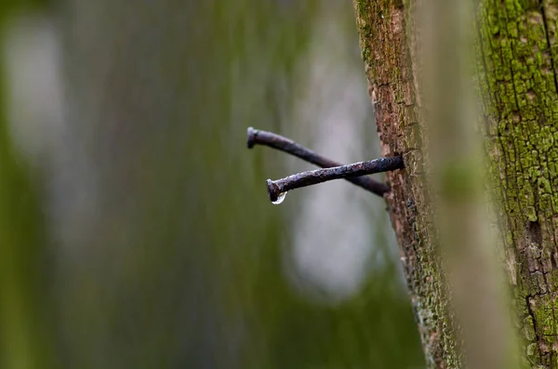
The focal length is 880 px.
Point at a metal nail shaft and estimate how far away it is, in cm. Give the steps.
Position in the image: (309, 157)
Endpoints: (247, 131), (389, 191)
Span in pixels = √((389 - 247)² + (191 - 131)²) = 154 px
Physical span ≈ 5.2 cm
Distance from the camera = focal length · physical span / span in pixels = 880 · 5.2 / 154 = 29.7 cm
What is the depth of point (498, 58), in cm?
23.1
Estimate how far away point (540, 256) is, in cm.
23.7
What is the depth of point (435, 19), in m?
0.220
